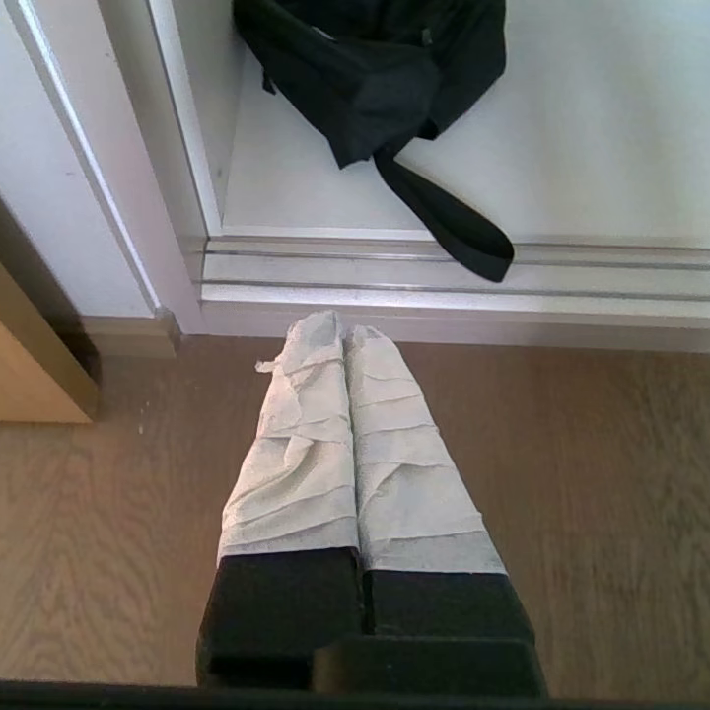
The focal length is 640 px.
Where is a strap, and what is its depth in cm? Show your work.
Location: (469, 235)
Edge pixels: (380, 174), (509, 266)
Apparent span = √((509 − 380)² + (266 − 174)²) = 158 px
Actual span ≈ 18.9 cm
Depth = focal length × actual span / apparent span = 640 × 18.9 / 158 = 76.6 cm
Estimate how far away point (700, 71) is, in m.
0.83
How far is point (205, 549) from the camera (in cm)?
68.5
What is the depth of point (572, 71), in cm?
83.5
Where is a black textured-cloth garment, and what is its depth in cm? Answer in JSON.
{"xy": [382, 65], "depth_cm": 71.5}
